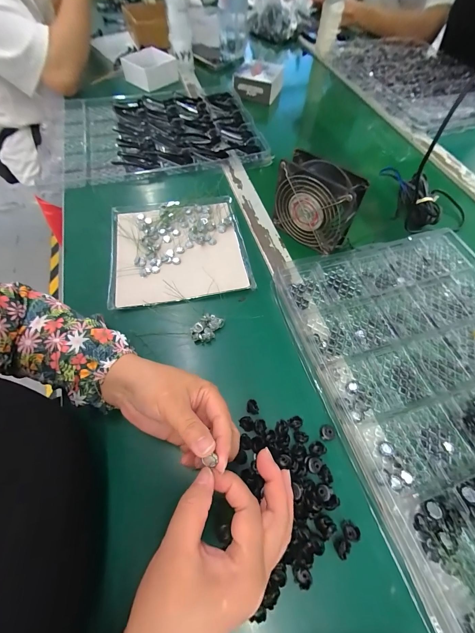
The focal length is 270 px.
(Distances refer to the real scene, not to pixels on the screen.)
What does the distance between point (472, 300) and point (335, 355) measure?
230 mm

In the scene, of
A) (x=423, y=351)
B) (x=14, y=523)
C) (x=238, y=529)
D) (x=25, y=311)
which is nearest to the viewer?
(x=238, y=529)

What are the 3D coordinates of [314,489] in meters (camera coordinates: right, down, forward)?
(0.078, 0.174, 0.272)

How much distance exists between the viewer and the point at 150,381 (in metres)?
0.233

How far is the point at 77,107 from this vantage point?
25.46 inches

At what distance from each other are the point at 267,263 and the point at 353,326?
159mm

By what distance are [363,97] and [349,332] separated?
0.811 metres

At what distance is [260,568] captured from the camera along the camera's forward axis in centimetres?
16.4

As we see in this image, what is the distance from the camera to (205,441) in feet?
0.653

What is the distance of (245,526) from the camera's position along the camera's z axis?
175mm

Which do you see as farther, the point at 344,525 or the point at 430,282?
the point at 430,282

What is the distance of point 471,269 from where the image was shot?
15.94 inches

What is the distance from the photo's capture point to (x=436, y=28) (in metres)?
0.970

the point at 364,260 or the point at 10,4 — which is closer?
the point at 364,260

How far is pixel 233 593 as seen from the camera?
0.497 feet

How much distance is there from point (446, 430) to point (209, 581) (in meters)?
0.285

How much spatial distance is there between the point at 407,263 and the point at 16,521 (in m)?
0.558

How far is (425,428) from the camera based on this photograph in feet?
0.972

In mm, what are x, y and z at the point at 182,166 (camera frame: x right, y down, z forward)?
(-106, -291, 523)

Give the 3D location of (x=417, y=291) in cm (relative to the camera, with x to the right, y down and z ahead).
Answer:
(25.6, -3.6, 38.8)

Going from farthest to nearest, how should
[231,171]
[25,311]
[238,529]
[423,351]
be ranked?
[231,171] → [423,351] → [25,311] → [238,529]

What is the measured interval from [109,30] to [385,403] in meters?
1.607

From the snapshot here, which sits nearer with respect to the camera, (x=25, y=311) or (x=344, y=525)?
(x=344, y=525)
